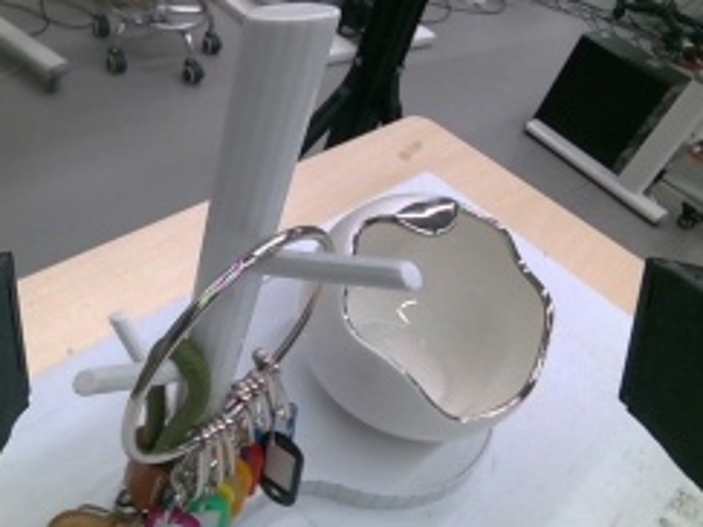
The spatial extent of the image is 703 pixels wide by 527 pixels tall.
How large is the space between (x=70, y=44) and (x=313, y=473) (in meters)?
1.766

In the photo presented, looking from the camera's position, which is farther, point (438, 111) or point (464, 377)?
point (438, 111)

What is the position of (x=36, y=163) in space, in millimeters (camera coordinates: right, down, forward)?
(-714, -226, 1326)

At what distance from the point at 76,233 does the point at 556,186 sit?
1.382m

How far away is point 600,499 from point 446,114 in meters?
1.807

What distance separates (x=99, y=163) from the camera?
1397mm

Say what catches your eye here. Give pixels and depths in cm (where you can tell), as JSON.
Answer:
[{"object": "coloured key tags", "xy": [206, 513], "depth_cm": 24.7}, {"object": "metal ring", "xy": [227, 334]}, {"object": "white stand", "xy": [261, 160], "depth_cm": 14.9}]

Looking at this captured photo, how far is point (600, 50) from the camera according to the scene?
6.360 ft

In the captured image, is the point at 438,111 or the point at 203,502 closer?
the point at 203,502

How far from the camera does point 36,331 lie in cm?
35.9

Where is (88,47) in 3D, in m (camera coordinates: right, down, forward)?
(-0.768, -0.632, 1.722)

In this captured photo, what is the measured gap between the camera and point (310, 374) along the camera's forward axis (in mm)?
366

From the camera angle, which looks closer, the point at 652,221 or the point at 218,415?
the point at 218,415

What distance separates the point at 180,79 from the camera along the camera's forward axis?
5.766 ft

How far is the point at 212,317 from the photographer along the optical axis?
0.606ft

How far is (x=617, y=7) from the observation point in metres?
3.387

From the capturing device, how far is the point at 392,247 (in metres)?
0.350

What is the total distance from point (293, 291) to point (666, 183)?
6.098ft
